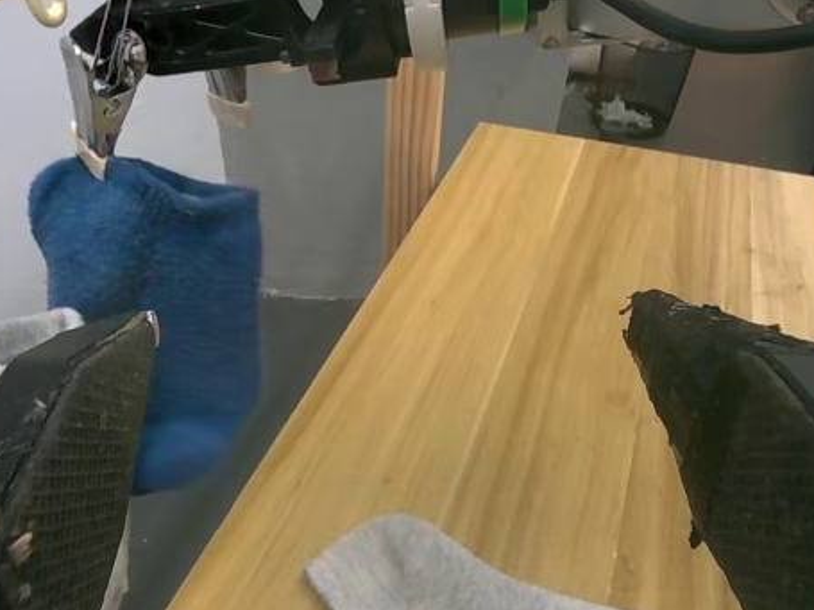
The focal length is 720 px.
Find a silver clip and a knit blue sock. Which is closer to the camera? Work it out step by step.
Silver clip: pixel (102, 84), depth ~ 20.2 cm
Knit blue sock: pixel (158, 240), depth ~ 25.6 cm
Comparison: 20.2 < 25.6
Answer: silver clip
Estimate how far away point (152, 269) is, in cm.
26.1
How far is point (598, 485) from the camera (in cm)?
34.0
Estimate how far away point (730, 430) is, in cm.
8.0
